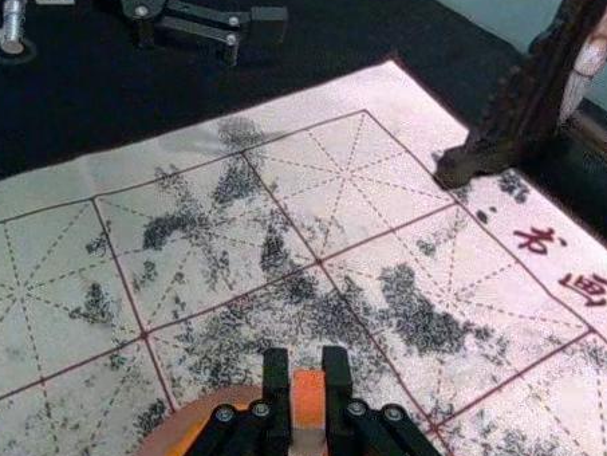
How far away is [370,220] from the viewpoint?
12.27 inches

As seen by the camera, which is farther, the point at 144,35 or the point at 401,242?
the point at 401,242

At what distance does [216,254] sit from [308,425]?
0.512ft

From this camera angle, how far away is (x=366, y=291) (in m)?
0.281

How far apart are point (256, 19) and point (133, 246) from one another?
13.9 centimetres

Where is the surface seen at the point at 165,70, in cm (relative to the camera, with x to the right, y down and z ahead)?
(-10.7, -12.2, 39.6)

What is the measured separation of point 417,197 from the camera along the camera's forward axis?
32.5 cm

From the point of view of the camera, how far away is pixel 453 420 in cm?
24.0

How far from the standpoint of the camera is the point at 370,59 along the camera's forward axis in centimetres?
41.8

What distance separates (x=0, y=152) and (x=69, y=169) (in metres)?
0.050

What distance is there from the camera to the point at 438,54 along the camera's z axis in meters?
0.425

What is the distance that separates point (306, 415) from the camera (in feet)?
0.492

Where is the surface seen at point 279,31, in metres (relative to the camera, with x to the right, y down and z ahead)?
(-0.012, -0.095, 0.249)

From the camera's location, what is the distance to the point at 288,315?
27.0 centimetres

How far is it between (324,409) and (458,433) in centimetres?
11.2

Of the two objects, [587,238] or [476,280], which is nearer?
[476,280]

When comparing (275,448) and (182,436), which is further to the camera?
(182,436)
